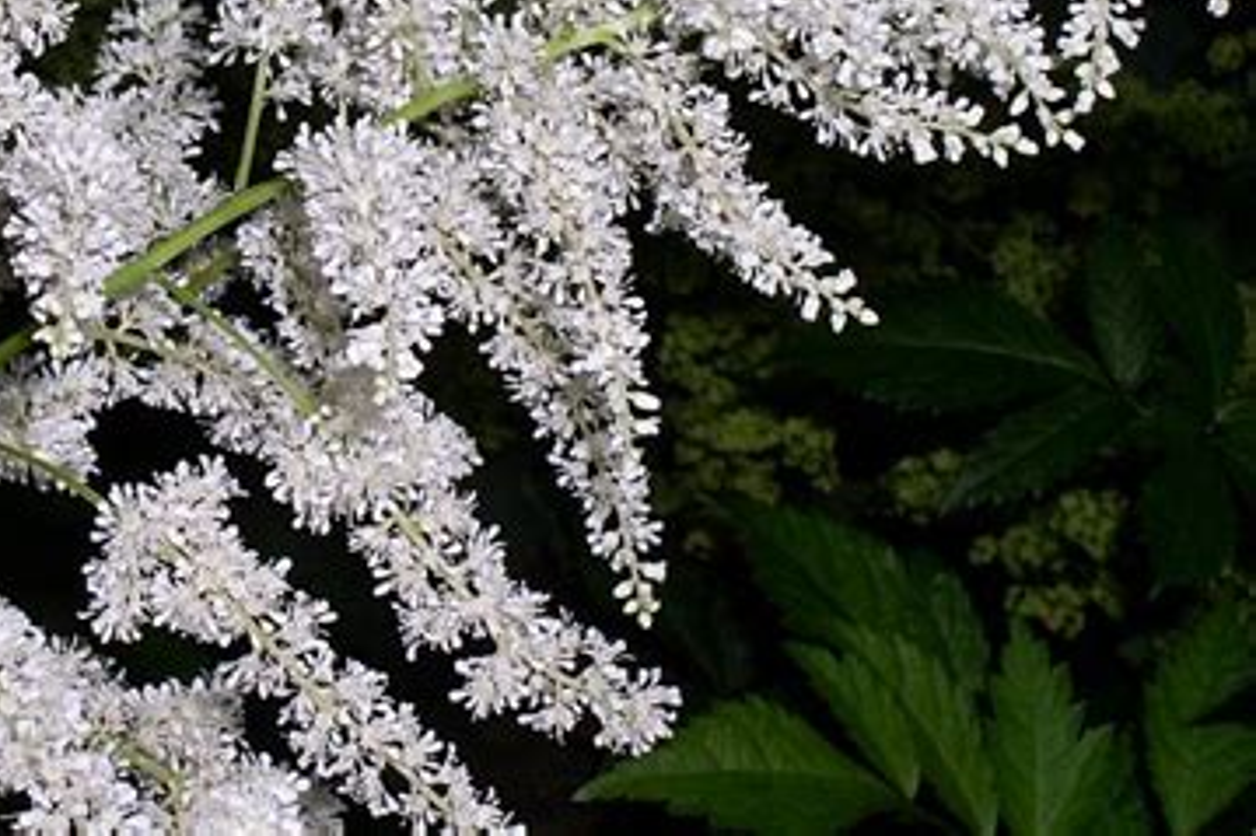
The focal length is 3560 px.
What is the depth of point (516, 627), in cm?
48.6
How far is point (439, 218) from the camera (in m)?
0.468
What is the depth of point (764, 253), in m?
0.467
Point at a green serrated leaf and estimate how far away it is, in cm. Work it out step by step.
Pixel: (953, 355)
Edges: (802, 351), (1100, 369)
Span in the image = √((1100 - 802)² + (369 - 351)²) = 299 px
True span ≈ 5.7 cm
Distance from the camera = focal length · true span / span in the image = 3560 · 5.7 / 299 = 67.9 cm
